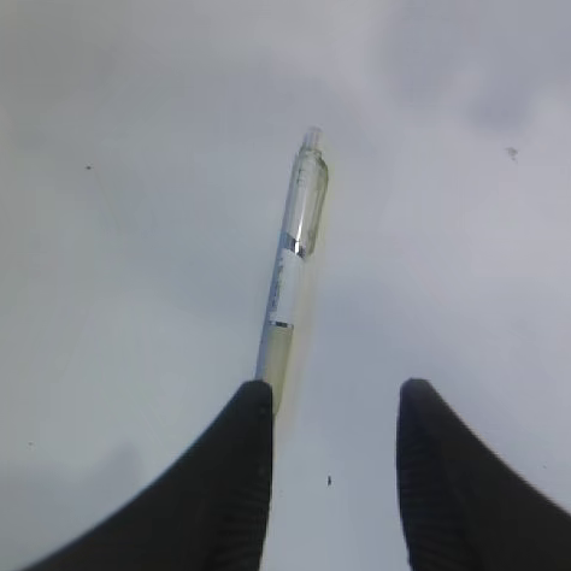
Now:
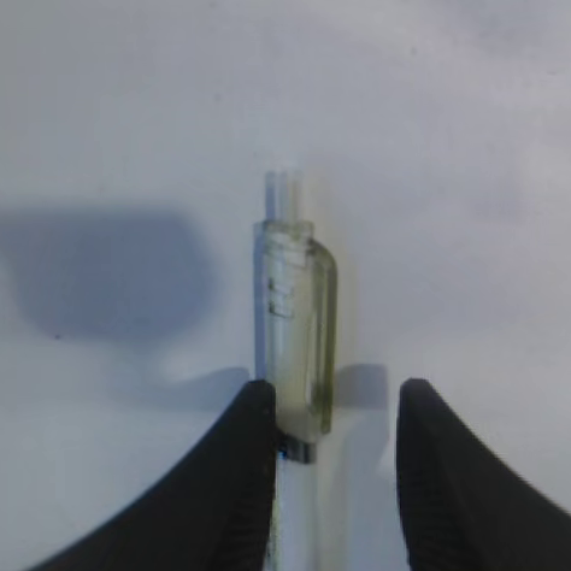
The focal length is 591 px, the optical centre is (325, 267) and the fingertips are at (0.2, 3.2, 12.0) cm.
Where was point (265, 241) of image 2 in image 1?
[301, 154]
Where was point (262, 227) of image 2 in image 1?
[299, 151]
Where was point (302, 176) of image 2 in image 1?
[321, 133]
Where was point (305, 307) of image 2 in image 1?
[312, 185]
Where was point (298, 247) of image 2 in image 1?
[314, 158]
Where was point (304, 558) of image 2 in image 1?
[290, 305]
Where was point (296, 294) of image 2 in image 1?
[310, 177]
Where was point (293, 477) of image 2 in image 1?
[292, 259]
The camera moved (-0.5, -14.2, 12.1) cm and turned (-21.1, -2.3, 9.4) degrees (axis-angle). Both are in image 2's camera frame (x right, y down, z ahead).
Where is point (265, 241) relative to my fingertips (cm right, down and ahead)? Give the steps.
In image 1: (301, 154)
Lens distortion: small
Without the rotation = (301, 154) rotated by (21.1, 2.3, -9.4) degrees = (282, -95)
Disparity in y = -95 - 241 = -336 px
Pixels from centre = -95 - 267 = -362 px
Depth = (focal length * move down - pixels from centre * move ahead) / disparity = (591 * (-14.2) - (-362) * 12.1) / (-336) = (-8392.2 - (-4380.2)) / (-336) = -4012 / (-336) = 11.9 cm
Right of the camera = (x - centre x) * depth / focal length = (265 - 325) * 11.9 / 591 = -1.2 cm
Down from the camera = (y - centre y) * depth / focal length = (241 - 267) * 11.9 / 591 = -0.5 cm
From the fingertips = (right, down, depth) - fingertips = (-1.2, -0.5, 11.9) - (0.2, 3.2, 12.0) = (-1.4, -3.7, -0.1) cm
Would closing now pinch that exact spot? no
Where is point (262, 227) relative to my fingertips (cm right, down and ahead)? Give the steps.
In image 1: (299, 151)
Lens distortion: small
Without the rotation = (299, 151) rotated by (21.1, 2.3, -9.4) degrees = (279, -98)
Disparity in y = -98 - 227 = -325 px
Pixels from centre = -98 - 267 = -365 px
Depth = (focal length * move down - pixels from centre * move ahead) / disparity = (591 * (-14.2) - (-365) * 12.1) / (-325) = (-8392.2 - (-4416.5)) / (-325) = -3975.7 / (-325) = 12.2 cm
Right of the camera = (x - centre x) * depth / focal length = (262 - 325) * 12.2 / 591 = -1.3 cm
Down from the camera = (y - centre y) * depth / focal length = (227 - 267) * 12.2 / 591 = -0.8 cm
From the fingertips = (right, down, depth) - fingertips = (-1.3, -0.8, 12.2) - (0.2, 3.2, 12.0) = (-1.5, -4.0, 0.2) cm
Would closing now pinch that exact spot? no
